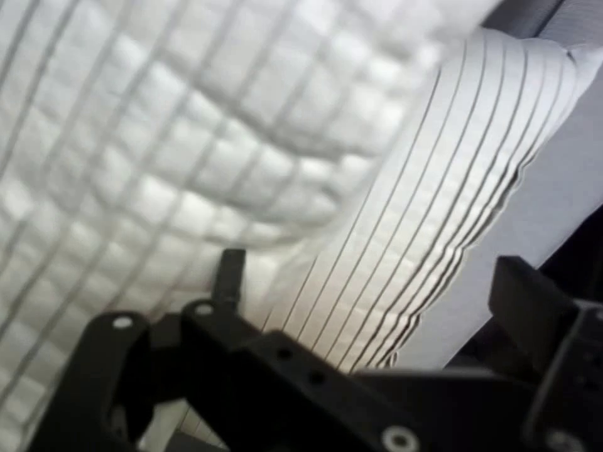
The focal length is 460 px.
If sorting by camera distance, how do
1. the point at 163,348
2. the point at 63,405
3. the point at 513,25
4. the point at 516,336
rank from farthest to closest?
the point at 513,25 > the point at 516,336 > the point at 163,348 > the point at 63,405

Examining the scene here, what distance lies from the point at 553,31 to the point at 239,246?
32.3 cm

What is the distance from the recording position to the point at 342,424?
7.1cm

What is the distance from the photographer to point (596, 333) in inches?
4.35

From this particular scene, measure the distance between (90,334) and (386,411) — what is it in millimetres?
67

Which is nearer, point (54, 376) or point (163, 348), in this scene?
point (163, 348)

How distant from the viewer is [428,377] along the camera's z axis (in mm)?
97

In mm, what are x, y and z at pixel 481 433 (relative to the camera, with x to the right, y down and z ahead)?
(31, 36, 82)

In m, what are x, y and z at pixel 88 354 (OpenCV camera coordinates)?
(-0.045, 0.027, 0.094)

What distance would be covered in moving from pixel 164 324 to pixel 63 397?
0.035 metres

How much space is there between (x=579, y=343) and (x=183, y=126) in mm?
116

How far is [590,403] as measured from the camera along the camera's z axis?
3.19 inches

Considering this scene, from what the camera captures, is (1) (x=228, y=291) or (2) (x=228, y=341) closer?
(2) (x=228, y=341)

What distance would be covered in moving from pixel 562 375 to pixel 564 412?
1.4 centimetres

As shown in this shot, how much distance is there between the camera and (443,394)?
0.300ft

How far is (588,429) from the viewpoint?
0.074m

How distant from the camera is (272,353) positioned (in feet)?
0.300

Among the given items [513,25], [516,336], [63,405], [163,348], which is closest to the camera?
[63,405]

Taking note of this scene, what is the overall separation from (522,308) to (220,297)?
9.2 cm

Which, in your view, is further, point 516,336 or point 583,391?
point 516,336

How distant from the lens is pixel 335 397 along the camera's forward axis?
0.079 m

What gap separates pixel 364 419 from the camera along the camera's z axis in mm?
73

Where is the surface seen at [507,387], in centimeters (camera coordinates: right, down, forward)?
(4.2, 3.3, 9.6)
